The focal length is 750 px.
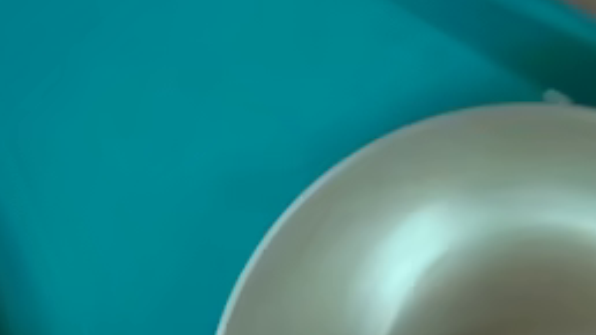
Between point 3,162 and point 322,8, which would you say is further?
point 3,162

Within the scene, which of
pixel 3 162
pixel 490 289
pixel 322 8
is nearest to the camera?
pixel 490 289

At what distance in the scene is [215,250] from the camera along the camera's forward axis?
19.6 cm

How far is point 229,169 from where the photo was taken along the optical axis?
19.5 centimetres

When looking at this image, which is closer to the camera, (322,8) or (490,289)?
(490,289)

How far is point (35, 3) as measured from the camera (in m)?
0.21

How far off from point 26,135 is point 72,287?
1.63 inches

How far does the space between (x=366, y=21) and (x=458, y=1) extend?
23mm

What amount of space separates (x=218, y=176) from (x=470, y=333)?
7.5 cm

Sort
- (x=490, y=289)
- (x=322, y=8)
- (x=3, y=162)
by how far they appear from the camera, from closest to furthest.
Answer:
(x=490, y=289), (x=322, y=8), (x=3, y=162)

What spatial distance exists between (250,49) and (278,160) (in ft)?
0.09

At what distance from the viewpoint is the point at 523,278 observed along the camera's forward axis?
15.9 cm

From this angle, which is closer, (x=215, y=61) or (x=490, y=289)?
(x=490, y=289)

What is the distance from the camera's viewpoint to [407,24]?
0.18 metres

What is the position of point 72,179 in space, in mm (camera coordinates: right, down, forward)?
(-57, 4, 209)

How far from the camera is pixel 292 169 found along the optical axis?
0.19 m

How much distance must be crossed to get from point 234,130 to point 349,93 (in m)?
0.03

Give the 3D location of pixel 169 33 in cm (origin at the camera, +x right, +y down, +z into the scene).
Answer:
(-3.1, -3.3, 20.2)

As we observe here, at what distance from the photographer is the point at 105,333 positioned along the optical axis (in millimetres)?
205

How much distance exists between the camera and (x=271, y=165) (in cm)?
19.2

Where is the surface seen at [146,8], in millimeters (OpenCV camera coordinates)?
(-36, -39, 204)

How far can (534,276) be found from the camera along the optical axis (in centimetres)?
15.8
